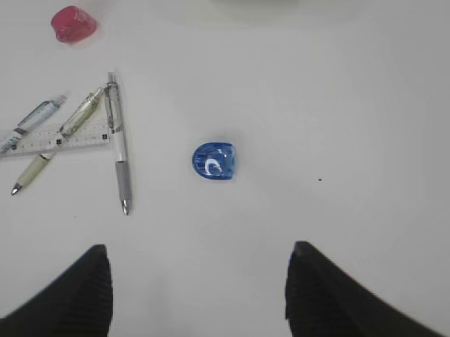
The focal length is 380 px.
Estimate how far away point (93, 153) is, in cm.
41.0
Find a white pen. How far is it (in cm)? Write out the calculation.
Position in the image: (112, 92)
Endpoints: (109, 73), (126, 214)
Span in the image = √((126 - 109)² + (214 - 73)²) = 142 px
True span ≈ 15.0 cm
Distance = focal length × true span / span in the image = 380 × 15.0 / 142 = 40.1 cm
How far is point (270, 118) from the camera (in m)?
0.384
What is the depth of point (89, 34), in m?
0.415
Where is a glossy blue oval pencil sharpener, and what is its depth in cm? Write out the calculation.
Position in the image: (213, 160)
Endpoints: (192, 161), (234, 161)
Span in the image = 234 - 192 = 42 px
True span ≈ 4.0 cm
Distance = focal length × true span / span in the image = 380 × 4.0 / 42 = 36.2 cm
